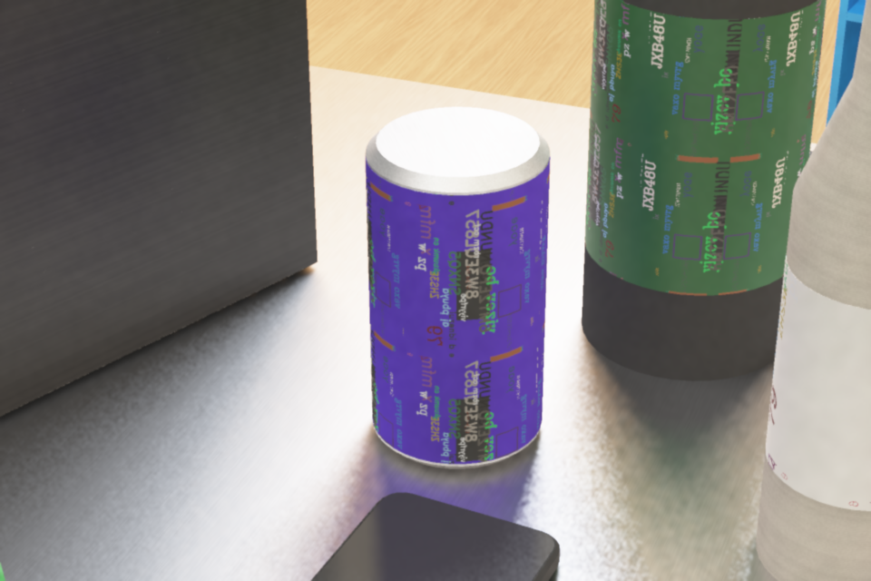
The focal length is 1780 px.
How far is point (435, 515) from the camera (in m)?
0.629
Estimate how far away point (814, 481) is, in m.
0.580
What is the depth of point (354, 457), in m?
0.674
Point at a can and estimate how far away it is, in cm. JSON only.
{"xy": [457, 284], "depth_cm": 62.3}
